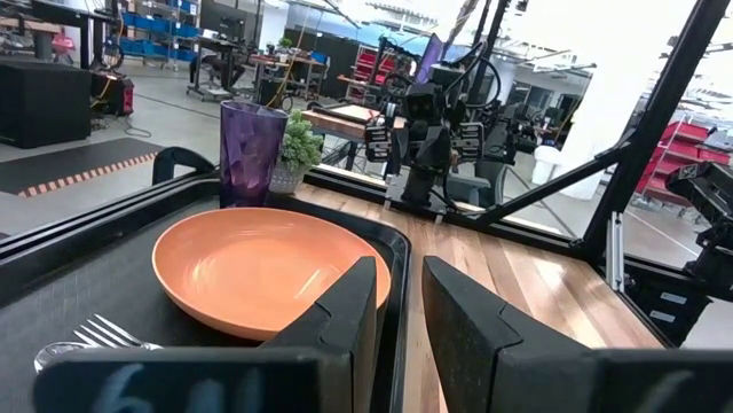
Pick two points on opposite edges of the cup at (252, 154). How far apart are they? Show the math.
Real span ~ 7.7 cm
Opposite edges: (220, 154), (278, 154)
Span in the image = 278 - 220 = 58 px
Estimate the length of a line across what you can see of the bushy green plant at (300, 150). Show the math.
Real span ~ 9.6 cm
Opposite edges: (297, 172), (306, 120)
Span in the image = sqrt((306 - 297)**2 + (172 - 120)**2) = 53 px
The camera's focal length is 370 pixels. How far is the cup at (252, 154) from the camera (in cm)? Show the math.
Depth = focal length * real span / span in the image = 370 * 7.7 / 58 = 49.1 cm
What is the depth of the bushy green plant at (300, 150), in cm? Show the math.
Depth = focal length * real span / span in the image = 370 * 9.6 / 53 = 67.0 cm
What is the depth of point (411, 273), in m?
0.487
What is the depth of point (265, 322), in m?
0.352
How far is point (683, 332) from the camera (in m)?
0.730
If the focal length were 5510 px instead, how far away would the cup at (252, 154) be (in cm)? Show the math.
Depth = focal length * real span / span in the image = 5510 * 7.7 / 58 = 731.5 cm
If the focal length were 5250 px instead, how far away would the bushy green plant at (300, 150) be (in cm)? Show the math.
Depth = focal length * real span / span in the image = 5250 * 9.6 / 53 = 950.9 cm
